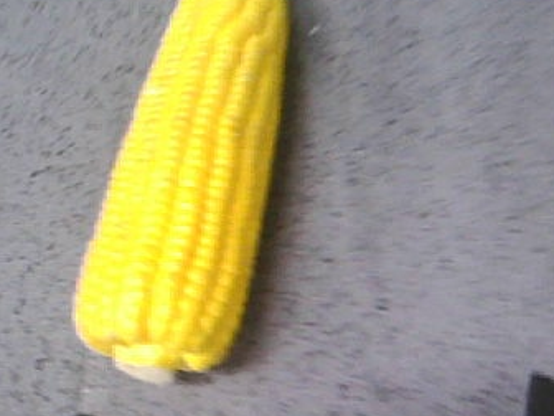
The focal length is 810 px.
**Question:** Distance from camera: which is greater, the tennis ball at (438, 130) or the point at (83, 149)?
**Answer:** This photo doesn't show any tennis ball.

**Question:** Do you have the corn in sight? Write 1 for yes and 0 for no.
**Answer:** 1

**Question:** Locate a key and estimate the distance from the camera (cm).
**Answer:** I don't see a key.

